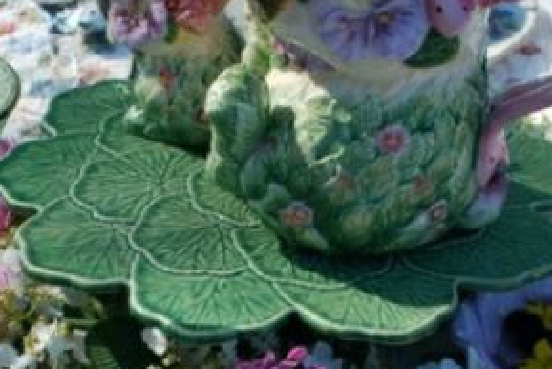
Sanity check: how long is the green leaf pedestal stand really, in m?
About 0.265 m
